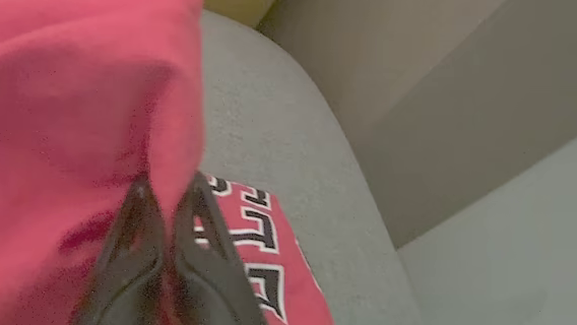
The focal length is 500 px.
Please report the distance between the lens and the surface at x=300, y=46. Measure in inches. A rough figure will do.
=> Maybe 21 in.
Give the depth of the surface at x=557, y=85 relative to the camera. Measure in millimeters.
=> 476 mm, roughly.
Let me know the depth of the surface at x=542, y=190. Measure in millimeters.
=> 592 mm or so.
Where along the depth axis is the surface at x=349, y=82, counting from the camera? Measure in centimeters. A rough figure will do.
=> I'd estimate 47 cm.
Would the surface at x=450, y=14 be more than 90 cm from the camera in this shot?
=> no
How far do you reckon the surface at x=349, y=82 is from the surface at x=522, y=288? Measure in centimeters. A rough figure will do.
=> About 29 cm.
